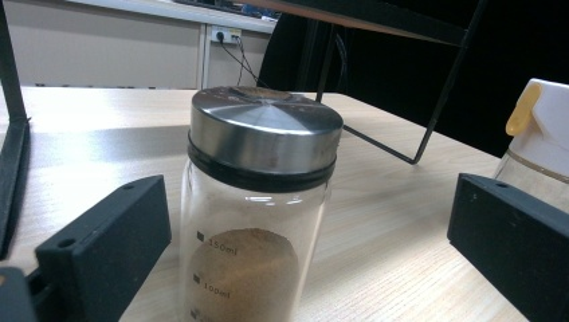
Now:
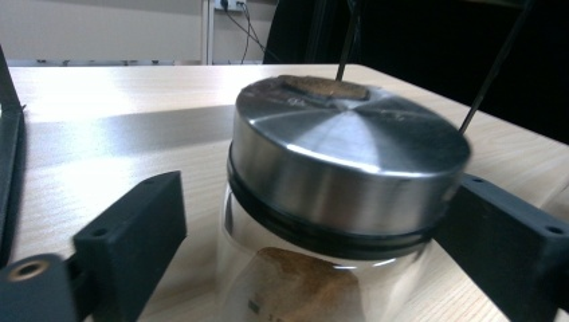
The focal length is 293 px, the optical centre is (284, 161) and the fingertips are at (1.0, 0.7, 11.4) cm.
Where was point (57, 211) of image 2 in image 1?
[54, 202]
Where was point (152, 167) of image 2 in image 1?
[140, 170]
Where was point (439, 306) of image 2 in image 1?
[376, 283]
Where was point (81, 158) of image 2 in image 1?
[77, 162]
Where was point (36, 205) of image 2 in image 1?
[37, 197]
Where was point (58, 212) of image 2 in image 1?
[56, 203]
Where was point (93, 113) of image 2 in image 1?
[89, 126]
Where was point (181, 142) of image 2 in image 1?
[168, 152]
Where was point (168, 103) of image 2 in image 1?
[159, 121]
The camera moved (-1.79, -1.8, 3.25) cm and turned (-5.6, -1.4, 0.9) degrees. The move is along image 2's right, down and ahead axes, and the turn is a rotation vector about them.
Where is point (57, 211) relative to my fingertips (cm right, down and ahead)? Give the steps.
In image 1: (54, 202)
Lens distortion: small
With the camera's turn undone = (54, 202) rotated by (5.6, 1.4, -0.9) degrees = (68, 176)
Shift in y = 176 − 211 = -35 px
Pixels from centre = 176 − 161 = 15 px
Depth = (focal length × move down − pixels from centre × move ahead) / shift = (293 × (-1.8) − 15 × 3.25) / (-35) = (-527.4 − 48.75) / (-35) = -576.15 / (-35) = 16.5 cm
Right of the camera ≈ -13.0 cm
Down from the camera ≈ 2.8 cm
From the fingertips = (right, down, depth) − fingertips = (-13.0, 2.8, 16.5) − (1.0, 0.7, 11.4) = (-14.0, 2.1, 5.1) cm
Between the fingers? no
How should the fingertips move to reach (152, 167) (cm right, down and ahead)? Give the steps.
In image 1: (140, 170)
Lens distortion: small
With the camera's turn undone = (140, 170) rotated by (5.6, 1.4, -0.9) degrees = (149, 144)
Shift in y = 144 − 167 = -23 px
Pixels from centre = 144 − 161 = -17 px
Depth = (focal length × move down − pixels from centre × move ahead) / shift = (293 × (-1.8) − (-17) × 3.25) / (-23) = (-527.4 − (-55.25)) / (-23) = -472.15 / (-23) = 20.5 cm
Right of the camera = (x − centre x) × depth / focal length = (152 − 284) × 20.5 / 293 = -9.2 cm
Down from the camera = (y − centre y) × depth / focal length = (167 − 161) × 20.5 / 293 = 0.4 cm
From the fingertips = (right, down, depth) − fingertips = (-9.2, 0.4, 20.5) − (1.0, 0.7, 11.4) = (-10.2, -0.3, 9.1) cm
Between the fingers? no
